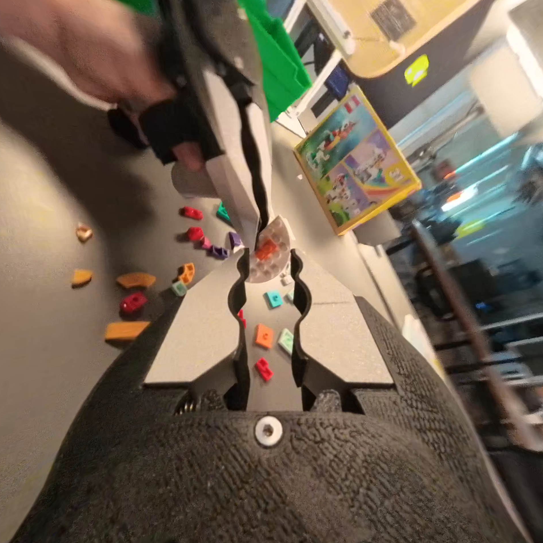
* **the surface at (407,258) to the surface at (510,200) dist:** 239.8 cm.
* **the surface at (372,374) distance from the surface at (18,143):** 21.8 cm.
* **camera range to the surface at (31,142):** 14.0 cm.
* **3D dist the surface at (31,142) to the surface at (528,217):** 661.4 cm.
